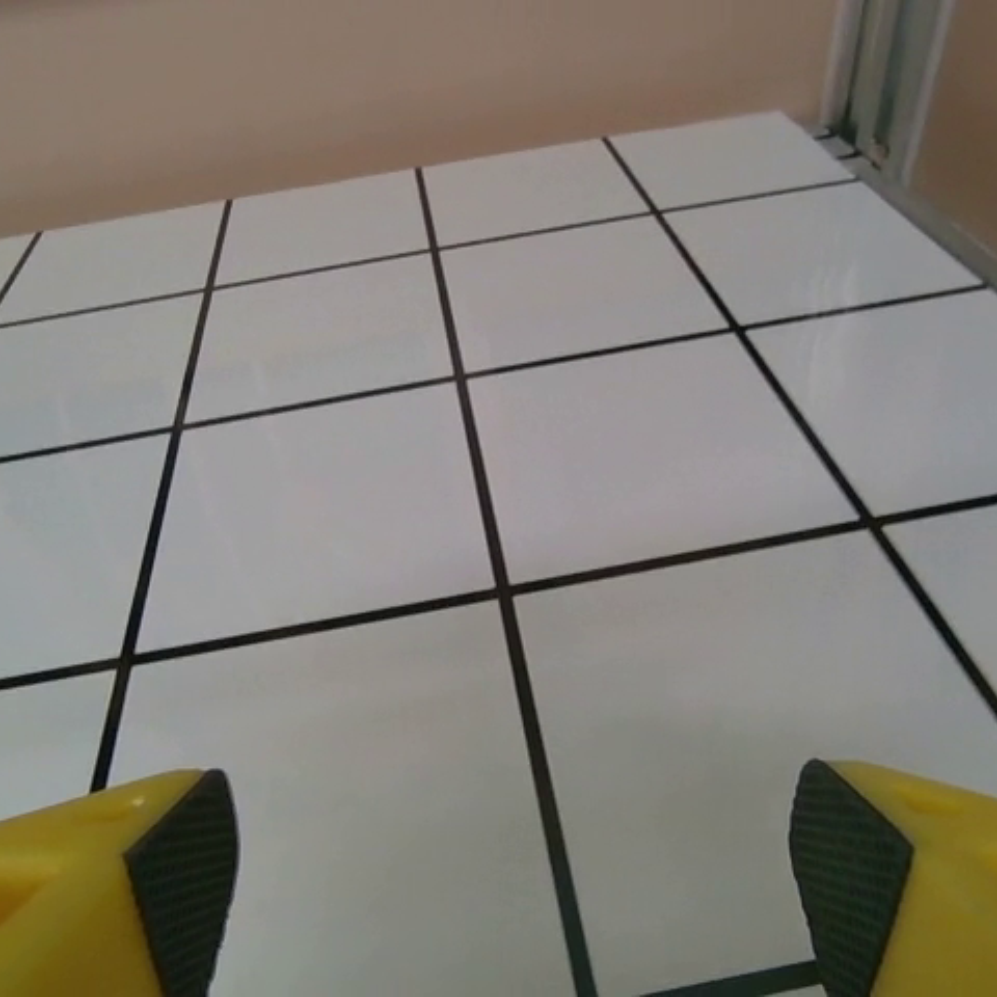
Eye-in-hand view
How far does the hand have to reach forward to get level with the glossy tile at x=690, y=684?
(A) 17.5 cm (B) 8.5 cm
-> (B)
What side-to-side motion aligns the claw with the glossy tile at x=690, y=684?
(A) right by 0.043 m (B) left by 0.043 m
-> (A)
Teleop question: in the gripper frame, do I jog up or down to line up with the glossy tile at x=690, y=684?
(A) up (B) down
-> (B)
